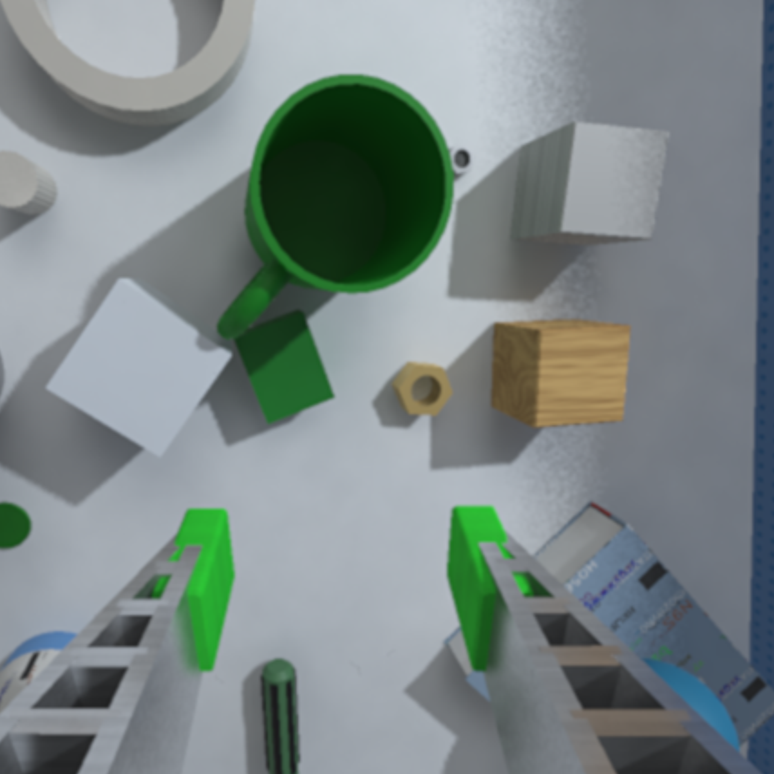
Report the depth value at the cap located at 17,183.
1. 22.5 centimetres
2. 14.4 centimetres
1.
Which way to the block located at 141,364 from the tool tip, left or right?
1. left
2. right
1.
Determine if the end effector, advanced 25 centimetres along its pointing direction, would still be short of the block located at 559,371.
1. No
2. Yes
1.
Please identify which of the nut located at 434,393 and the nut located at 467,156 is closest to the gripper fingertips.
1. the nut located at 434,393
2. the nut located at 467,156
1.
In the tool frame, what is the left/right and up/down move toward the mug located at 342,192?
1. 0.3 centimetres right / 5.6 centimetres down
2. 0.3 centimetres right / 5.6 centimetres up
2.
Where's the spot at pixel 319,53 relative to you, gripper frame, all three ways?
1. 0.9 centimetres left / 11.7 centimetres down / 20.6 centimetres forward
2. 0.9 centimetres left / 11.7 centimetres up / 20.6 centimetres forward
2.
